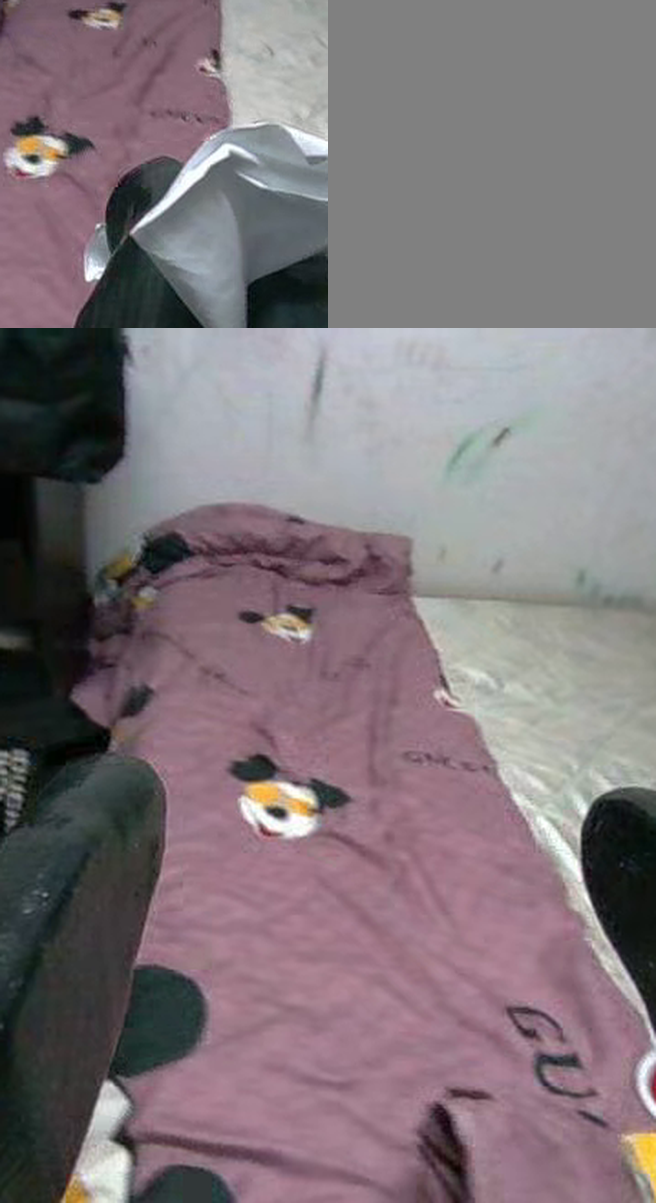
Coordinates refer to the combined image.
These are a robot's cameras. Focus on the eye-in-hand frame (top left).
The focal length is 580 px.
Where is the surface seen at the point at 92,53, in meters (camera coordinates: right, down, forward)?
(-0.123, -0.191, 1.015)

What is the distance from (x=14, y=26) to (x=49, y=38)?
10.6cm

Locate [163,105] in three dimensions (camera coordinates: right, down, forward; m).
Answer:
(-0.001, -0.086, 0.868)

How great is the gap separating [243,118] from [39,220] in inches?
14.10

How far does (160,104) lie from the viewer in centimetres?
87.1

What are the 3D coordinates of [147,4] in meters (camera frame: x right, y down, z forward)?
(-0.034, -0.323, 1.191)

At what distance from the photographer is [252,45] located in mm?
1097

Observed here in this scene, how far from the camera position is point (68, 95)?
0.899 m

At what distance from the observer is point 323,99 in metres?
0.916

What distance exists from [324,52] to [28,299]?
0.729 metres

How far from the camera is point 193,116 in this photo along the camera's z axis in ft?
2.780

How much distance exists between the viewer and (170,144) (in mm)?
785

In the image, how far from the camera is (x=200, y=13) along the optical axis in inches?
45.57

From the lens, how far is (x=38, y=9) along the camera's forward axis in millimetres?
1194

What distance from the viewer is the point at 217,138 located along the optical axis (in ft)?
0.198
